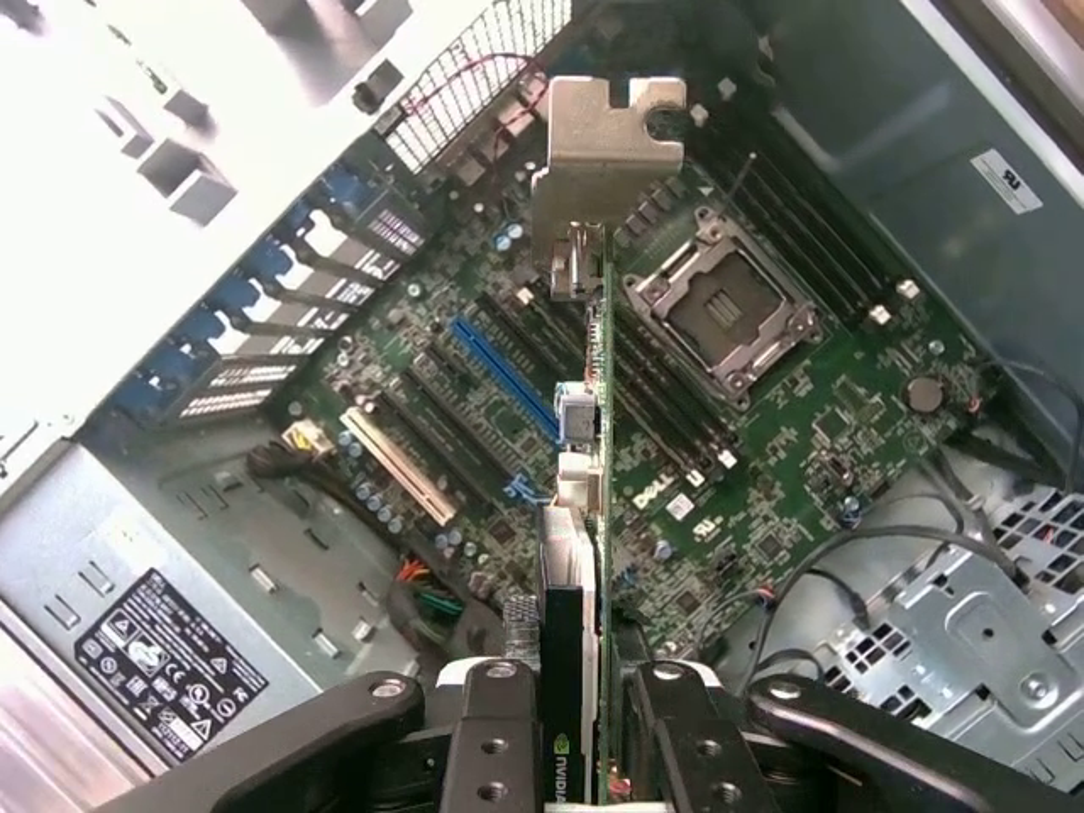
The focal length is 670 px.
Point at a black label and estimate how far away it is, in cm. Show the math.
Position in the image: (171, 651)
Edges: (110, 610), (224, 724)
Span in the image = √((224 - 110)² + (724 - 610)²) = 161 px
Real span ≈ 6.2 cm
Distance = focal length × real span / span in the image = 670 × 6.2 / 161 = 25.8 cm
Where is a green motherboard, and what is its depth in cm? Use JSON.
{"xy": [813, 425], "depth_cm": 38.3}
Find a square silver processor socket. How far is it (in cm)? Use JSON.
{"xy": [727, 305], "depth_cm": 37.7}
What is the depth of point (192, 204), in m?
0.38
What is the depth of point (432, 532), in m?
0.39
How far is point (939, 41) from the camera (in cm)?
22.7
